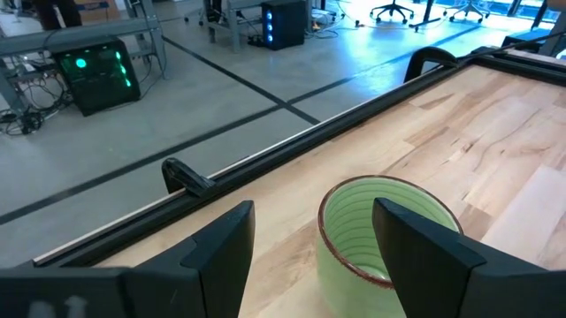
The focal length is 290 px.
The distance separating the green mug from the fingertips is 0.08 m.
